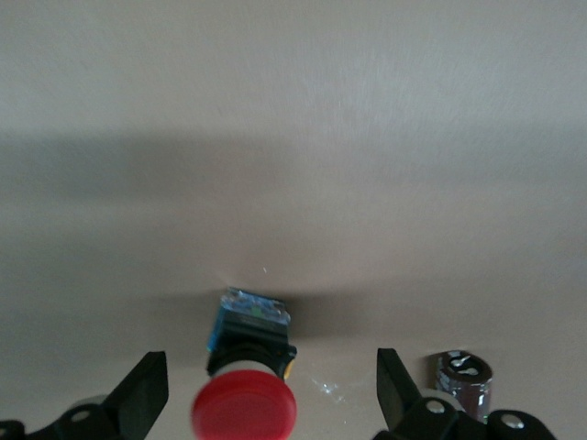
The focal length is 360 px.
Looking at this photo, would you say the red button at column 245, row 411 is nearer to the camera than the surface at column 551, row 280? Yes
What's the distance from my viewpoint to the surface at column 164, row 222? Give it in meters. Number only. 0.181
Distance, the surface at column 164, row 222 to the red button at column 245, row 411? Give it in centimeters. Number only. 10.1
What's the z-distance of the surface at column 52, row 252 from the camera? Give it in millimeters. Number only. 180
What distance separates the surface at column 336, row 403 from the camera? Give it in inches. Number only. 8.7
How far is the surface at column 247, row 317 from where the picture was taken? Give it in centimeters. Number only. 17.0
